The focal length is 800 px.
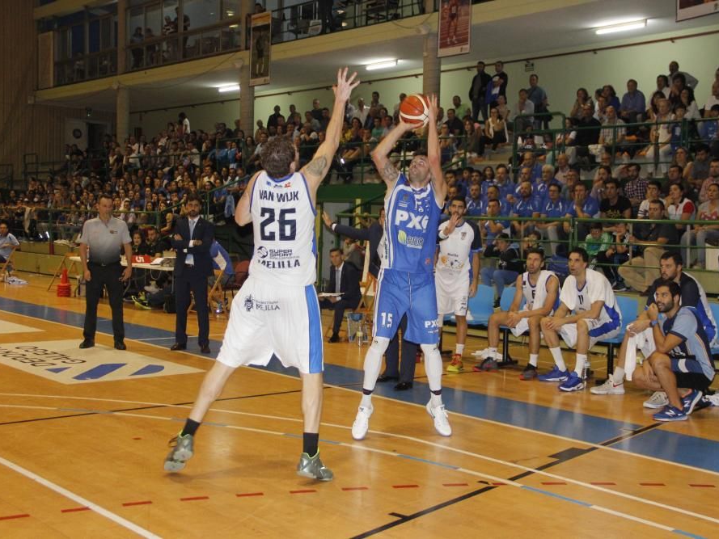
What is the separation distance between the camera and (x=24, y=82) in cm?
3193

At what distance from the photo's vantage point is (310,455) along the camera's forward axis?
4.96 meters

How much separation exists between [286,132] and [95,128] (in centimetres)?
1663

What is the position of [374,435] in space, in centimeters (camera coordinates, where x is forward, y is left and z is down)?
(626, -12, 130)

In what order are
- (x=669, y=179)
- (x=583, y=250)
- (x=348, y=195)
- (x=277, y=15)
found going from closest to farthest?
(x=583, y=250) → (x=669, y=179) → (x=348, y=195) → (x=277, y=15)

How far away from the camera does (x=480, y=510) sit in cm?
458

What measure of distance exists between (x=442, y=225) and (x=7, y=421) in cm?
534

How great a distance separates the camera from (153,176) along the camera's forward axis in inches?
945

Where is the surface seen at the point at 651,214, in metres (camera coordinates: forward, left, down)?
(10.90, -4.02, -0.76)

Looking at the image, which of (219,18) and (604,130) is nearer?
(604,130)

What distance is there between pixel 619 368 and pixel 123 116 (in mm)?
23536

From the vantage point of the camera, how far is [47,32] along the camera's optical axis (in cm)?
3169

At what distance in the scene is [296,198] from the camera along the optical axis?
502 cm

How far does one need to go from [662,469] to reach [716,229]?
5.98m

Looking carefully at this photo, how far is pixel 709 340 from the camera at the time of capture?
7.68 m

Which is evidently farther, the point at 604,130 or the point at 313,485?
the point at 604,130

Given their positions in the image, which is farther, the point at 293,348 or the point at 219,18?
the point at 219,18

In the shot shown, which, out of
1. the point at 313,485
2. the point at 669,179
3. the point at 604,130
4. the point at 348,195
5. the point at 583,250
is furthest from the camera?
the point at 348,195

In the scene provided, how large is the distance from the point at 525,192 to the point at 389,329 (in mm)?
7137

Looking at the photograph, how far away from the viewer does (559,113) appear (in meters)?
14.2

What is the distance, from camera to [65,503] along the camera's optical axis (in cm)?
452

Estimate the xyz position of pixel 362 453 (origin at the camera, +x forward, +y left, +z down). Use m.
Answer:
(5.70, -0.02, 1.32)

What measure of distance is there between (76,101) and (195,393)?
27.3m
